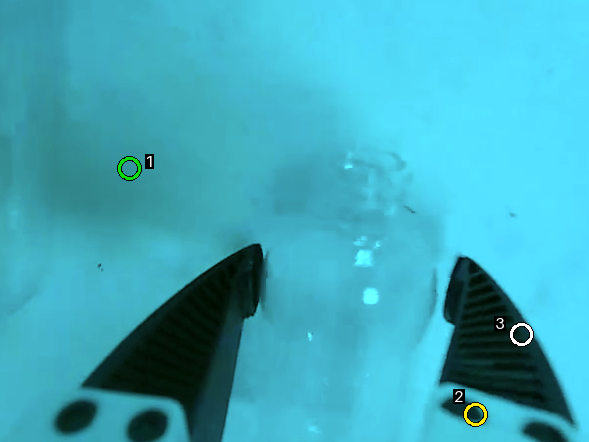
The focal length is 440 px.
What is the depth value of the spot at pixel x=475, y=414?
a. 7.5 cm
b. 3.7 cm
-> a
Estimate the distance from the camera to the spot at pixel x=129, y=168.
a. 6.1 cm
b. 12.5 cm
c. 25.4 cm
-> b
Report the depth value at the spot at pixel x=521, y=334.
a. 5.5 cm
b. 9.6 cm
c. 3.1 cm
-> b
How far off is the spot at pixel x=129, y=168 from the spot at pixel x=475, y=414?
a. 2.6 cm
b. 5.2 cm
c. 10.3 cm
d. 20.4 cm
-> c
